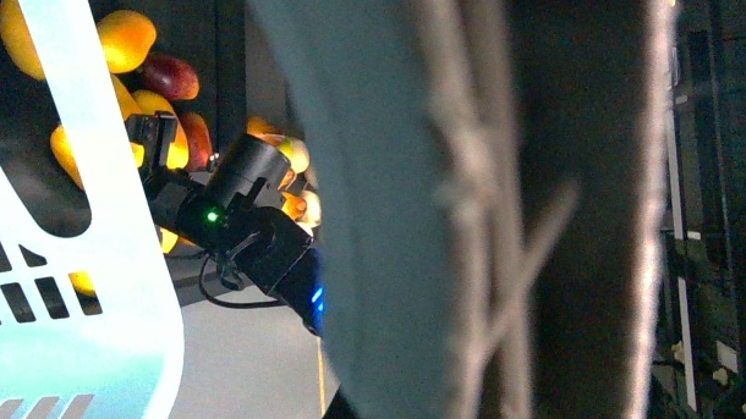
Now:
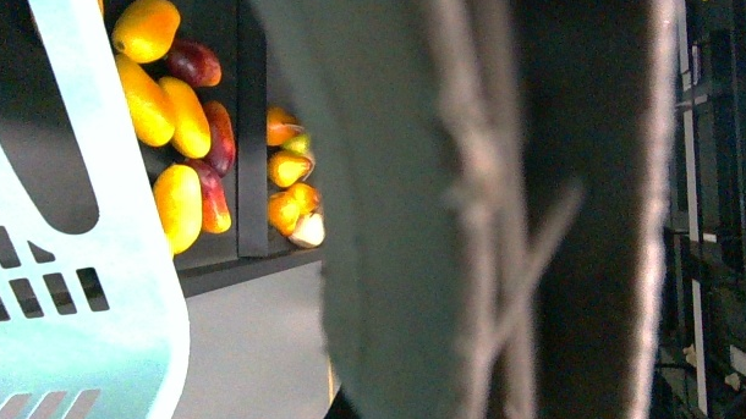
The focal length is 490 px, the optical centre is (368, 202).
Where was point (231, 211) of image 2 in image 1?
hidden
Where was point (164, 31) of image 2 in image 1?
[139, 43]
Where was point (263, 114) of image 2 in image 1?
[243, 124]
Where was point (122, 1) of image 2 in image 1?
[97, 15]
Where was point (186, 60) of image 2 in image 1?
[161, 74]
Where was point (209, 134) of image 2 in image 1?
[187, 146]
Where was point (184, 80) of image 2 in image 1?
[159, 93]
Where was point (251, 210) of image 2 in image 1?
hidden
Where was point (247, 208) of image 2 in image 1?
hidden
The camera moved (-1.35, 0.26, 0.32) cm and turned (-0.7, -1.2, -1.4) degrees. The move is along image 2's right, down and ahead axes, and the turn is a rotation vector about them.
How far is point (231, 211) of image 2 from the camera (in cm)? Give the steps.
Same point in image 1: hidden, so can't triangulate
Depth by eye ≈ 77.2 cm
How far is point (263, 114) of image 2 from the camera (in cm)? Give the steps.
Same point in image 1: (243, 124)
Lens distortion: small
Corrected for the turn = (243, 124) rotated by (0.7, 1.2, 1.4) degrees = (256, 115)
Parallax in x = 256 - 263 = -7 px, too small to triangulate
Depth by eye ≈ 79.9 cm
